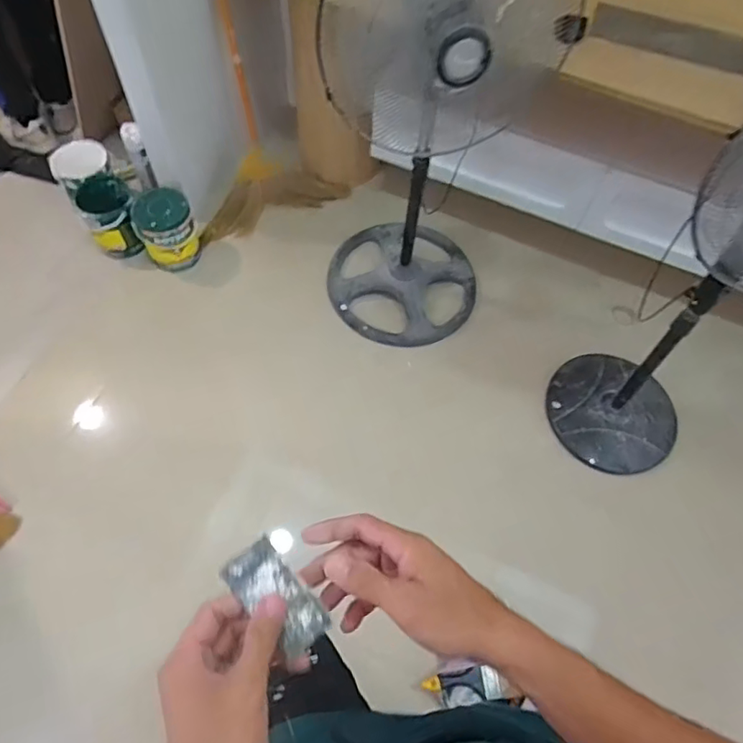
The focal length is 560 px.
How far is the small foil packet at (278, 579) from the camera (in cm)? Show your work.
Endpoints: (238, 554), (312, 645)
Real size ≈ 8.4 cm
Size in the image = √((312 − 238)² + (645 − 554)²) = 117 px
Depth = focal length × real size / size in the image = 560 × 8.4 / 117 = 40.2 cm
